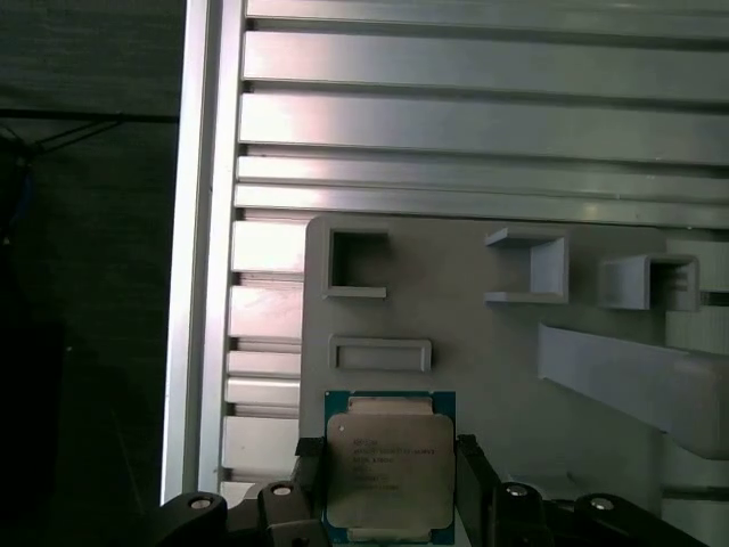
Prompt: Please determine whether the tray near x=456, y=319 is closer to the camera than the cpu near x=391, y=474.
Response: nope

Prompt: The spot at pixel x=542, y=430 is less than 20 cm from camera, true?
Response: nope

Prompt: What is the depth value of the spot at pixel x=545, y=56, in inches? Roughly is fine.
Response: Somewhere near 11 in.

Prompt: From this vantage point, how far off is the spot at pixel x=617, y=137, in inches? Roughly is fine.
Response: Looks like 11 in.

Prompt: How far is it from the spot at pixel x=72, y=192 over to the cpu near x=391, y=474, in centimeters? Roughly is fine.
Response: Straight line: 127 cm.

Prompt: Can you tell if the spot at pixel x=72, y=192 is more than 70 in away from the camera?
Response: nope

